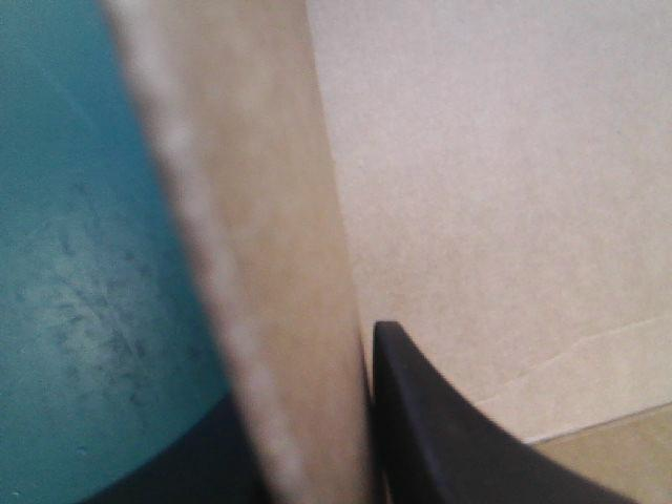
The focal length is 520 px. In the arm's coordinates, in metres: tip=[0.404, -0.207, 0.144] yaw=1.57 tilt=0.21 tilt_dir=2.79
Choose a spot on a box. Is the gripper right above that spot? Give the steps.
Box: at (494, 158)
Going straight down, the gripper lands at: (324, 292)
Error right in the image ≈ 0.057 m
Error up in the image ≈ 0.044 m
Image right, in the arm's axes = (cos(yaw), sin(yaw)) = (cos(1.57), sin(1.57)) = (0.001, 1.000)
Image up, in the arm's axes = (-sin(yaw), cos(yaw)) = (-1.000, 0.001)
Move = error right × image right + error up × image up = 0.057 × (0.001, 1.000) + 0.044 × (-1.000, 0.001) = (-0.044, 0.057) m
Goal = tip + move = (0.404, -0.207) + (-0.044, 0.057) = (0.360, -0.150) m
Distance to move = √((-0.044)² + 0.057²) = 0.072 m
Lined up (within 0.02 m)? 0.072 ≥ 0.02, so no
